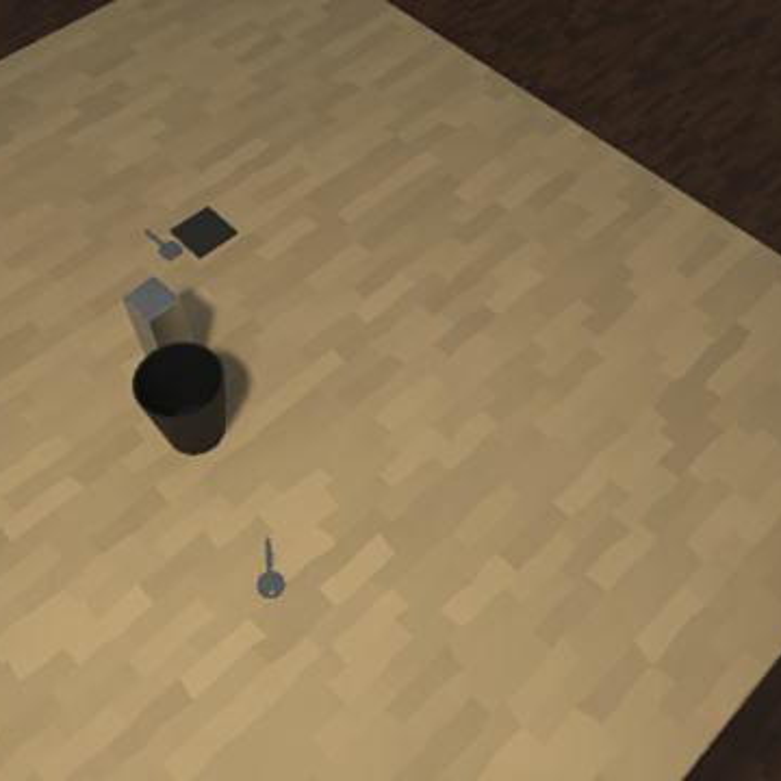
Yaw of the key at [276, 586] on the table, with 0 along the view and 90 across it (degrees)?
~2°.
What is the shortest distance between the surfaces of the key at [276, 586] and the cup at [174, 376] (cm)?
~11 centimetres.
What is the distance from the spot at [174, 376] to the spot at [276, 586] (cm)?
~22 centimetres.
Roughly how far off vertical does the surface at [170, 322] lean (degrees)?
~1°.
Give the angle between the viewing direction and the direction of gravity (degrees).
~32°.
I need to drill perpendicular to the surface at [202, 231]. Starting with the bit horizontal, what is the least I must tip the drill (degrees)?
~90°.
